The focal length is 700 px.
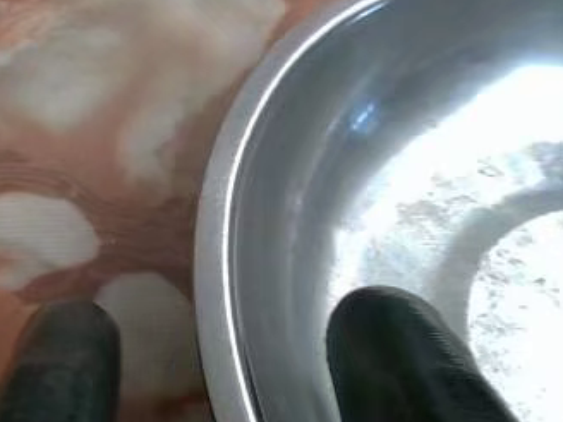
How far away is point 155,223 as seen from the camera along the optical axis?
0.471ft

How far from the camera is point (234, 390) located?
0.288ft

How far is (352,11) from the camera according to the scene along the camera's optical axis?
152mm

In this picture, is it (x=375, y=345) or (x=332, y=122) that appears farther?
(x=332, y=122)

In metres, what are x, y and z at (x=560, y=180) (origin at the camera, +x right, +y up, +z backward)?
(0.064, 0.006, -0.175)

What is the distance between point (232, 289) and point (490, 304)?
2.63 inches

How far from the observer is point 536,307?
14.7cm

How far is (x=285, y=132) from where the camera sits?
0.141 metres

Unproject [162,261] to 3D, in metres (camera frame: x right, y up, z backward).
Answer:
(-0.024, -0.010, -0.137)

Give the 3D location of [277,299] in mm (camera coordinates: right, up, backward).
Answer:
(-1, -16, -128)

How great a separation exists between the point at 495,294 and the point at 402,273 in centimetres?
1.9

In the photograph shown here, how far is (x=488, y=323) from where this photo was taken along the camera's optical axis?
0.465 ft

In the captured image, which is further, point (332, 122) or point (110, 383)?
point (332, 122)

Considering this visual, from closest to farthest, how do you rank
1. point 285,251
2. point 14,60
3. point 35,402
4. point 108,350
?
point 35,402
point 108,350
point 285,251
point 14,60

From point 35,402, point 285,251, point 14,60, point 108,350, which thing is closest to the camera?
point 35,402

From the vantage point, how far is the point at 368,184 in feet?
0.519

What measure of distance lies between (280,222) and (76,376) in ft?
0.220

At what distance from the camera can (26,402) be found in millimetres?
69

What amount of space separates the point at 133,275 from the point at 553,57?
11.8cm

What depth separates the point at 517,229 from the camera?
0.162 m

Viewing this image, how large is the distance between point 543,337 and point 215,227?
2.87 inches

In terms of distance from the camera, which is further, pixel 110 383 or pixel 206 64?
pixel 206 64
